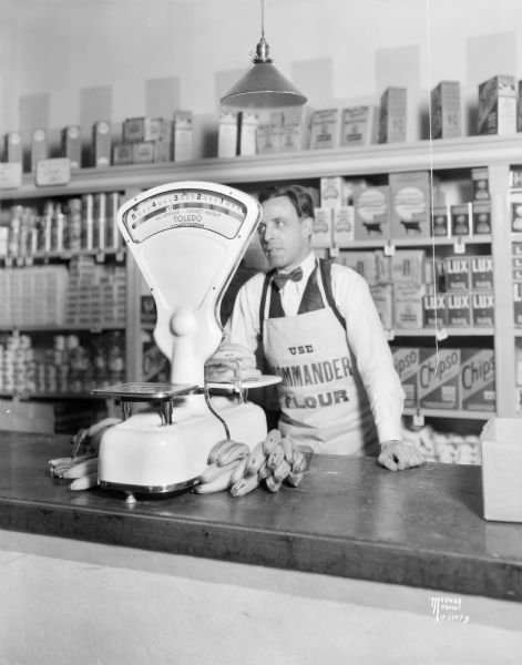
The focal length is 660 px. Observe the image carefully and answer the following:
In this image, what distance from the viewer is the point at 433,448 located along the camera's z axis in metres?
3.29

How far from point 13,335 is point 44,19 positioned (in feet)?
6.95

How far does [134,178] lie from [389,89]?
1475mm

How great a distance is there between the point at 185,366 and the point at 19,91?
392cm

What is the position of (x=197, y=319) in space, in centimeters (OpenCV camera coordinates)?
(-12, -2, 128)

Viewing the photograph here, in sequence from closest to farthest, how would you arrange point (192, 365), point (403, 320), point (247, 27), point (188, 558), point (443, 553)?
1. point (443, 553)
2. point (188, 558)
3. point (192, 365)
4. point (403, 320)
5. point (247, 27)

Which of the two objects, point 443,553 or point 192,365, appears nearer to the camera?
point 443,553

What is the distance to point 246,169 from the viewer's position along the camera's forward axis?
352 centimetres

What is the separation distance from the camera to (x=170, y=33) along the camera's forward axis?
409 cm

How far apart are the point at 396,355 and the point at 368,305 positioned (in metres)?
1.24

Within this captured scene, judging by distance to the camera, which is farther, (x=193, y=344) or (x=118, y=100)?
(x=118, y=100)

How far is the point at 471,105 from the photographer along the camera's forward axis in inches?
138

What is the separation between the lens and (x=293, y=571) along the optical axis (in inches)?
38.9

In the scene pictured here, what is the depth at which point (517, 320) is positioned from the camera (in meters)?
3.15

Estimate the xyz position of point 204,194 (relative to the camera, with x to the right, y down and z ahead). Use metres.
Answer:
(-0.11, -0.27, 1.29)

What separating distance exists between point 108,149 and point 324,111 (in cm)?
132

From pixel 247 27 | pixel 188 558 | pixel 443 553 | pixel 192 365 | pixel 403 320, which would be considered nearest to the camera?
pixel 443 553

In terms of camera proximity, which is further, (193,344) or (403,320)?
(403,320)

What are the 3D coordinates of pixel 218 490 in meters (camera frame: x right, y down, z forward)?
(-0.08, 0.28, 1.18)

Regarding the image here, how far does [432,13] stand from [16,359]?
312cm

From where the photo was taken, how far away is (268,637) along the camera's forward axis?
102cm

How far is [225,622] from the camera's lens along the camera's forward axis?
1.05 m

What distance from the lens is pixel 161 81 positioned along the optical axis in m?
4.15
